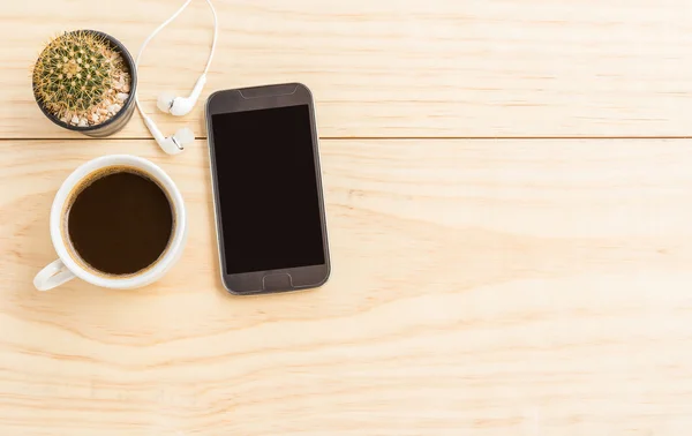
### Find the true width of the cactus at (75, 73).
About 2.3 inches.

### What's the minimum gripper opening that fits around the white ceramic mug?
About 3.4 inches.

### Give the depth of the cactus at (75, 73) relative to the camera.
About 24.3 inches.

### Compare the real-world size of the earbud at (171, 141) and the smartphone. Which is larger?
The smartphone.

